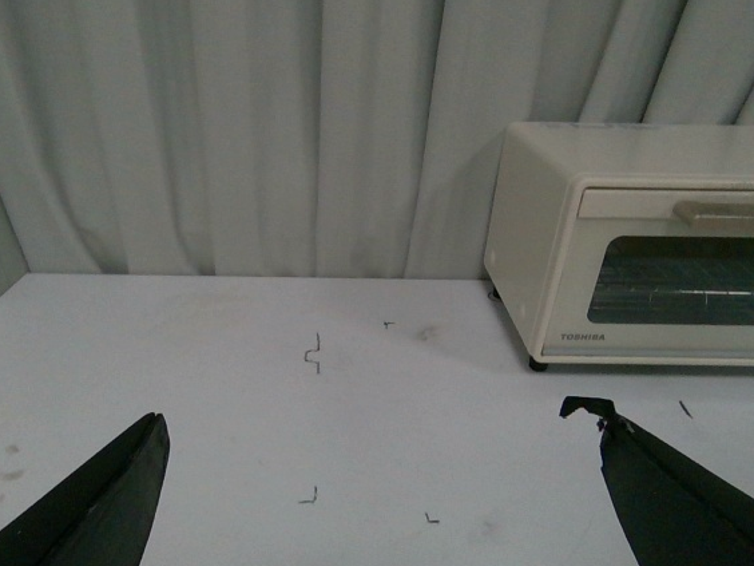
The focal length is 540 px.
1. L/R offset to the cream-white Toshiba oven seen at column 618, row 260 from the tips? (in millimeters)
It's 242 mm to the right.
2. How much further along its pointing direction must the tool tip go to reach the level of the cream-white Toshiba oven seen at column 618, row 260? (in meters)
The cream-white Toshiba oven seen at column 618, row 260 is 0.334 m ahead.
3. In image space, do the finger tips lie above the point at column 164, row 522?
Yes.
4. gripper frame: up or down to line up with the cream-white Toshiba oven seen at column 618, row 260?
To aim directly at the cream-white Toshiba oven seen at column 618, row 260, the end effector must shift, in its own frame, down.
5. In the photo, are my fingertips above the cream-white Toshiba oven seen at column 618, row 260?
No.
